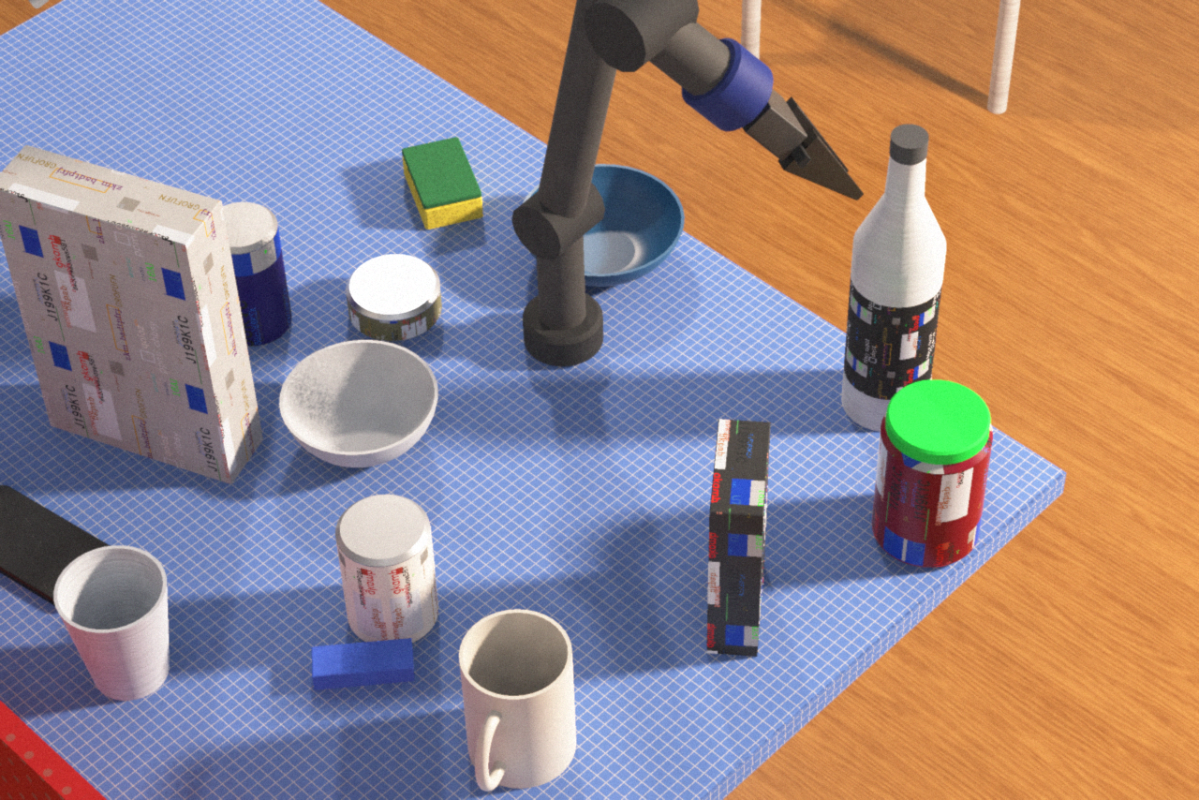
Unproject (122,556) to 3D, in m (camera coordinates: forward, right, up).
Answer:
(1.928, -0.373, -0.123)

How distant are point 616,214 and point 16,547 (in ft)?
2.100

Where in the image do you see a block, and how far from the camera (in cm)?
(362, 663), 194.6 cm

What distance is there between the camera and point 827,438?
2127mm

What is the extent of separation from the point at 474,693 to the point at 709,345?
0.509 meters

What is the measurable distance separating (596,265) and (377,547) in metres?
0.470

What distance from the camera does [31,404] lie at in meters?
2.173

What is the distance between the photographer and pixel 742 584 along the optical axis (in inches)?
74.85

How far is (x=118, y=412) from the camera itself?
82.55 inches

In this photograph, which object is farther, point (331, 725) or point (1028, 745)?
point (1028, 745)

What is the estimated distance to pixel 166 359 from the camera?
201.5 centimetres

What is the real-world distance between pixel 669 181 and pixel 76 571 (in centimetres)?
176.6

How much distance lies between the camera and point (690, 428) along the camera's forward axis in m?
2.138

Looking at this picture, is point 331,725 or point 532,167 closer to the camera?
point 331,725

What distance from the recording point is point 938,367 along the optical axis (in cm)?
328.1

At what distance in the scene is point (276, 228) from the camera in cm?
215.0

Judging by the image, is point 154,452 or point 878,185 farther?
point 878,185

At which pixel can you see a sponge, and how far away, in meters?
(442, 183), 2.316 meters

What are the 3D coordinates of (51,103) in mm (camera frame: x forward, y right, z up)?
(2459, -547, 295)
